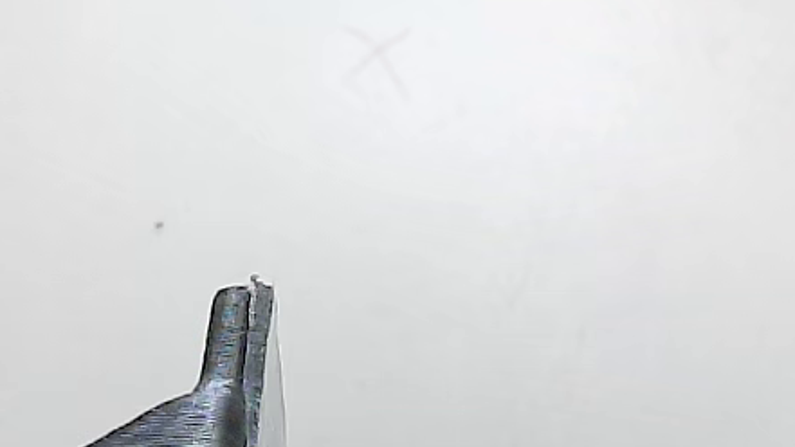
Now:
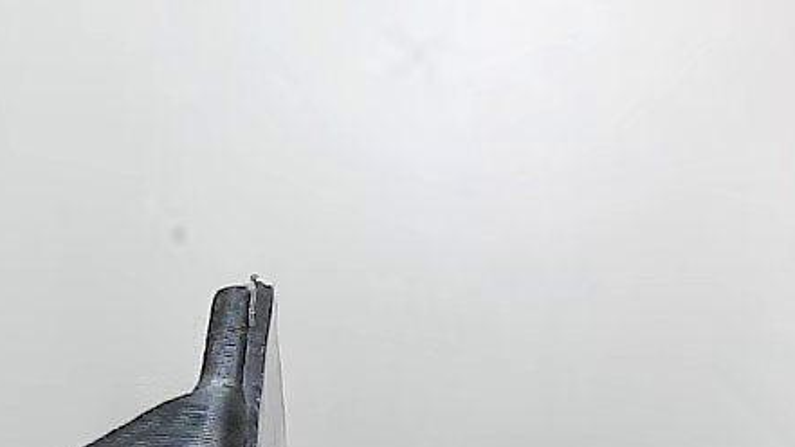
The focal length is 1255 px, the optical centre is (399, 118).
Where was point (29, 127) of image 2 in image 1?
[29, 115]
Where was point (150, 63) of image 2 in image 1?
[138, 56]
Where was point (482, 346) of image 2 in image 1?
[449, 301]
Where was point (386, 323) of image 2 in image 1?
[358, 281]
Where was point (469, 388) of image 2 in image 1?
[438, 340]
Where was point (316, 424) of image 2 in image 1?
[293, 376]
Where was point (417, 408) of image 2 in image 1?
[389, 359]
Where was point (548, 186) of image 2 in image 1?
[509, 152]
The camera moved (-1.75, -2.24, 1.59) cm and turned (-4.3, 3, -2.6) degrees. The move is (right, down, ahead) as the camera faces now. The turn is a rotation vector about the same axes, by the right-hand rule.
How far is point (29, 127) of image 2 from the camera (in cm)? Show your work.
In image 1: (29, 115)
Lens distortion: too large to triangulate
Estimated depth ≈ 20.6 cm
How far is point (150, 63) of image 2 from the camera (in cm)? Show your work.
In image 1: (138, 56)
Lens distortion: small
With the camera's turn undone = (138, 56) rotated by (4.3, -3, 2.6) degrees = (72, -54)
Parallax in y = -54 − 63 = -117 px
Pixels from centre = -54 − 118 = -172 px
Depth = (focal length × move down − pixels from centre × move ahead) ÷ parallax = (1255 × (-2.24) − (-172) × 1.59) ÷ (-117) = (-2811.2 − (-273.48)) ÷ (-117) = -2537.72 ÷ (-117) = 21.7 cm
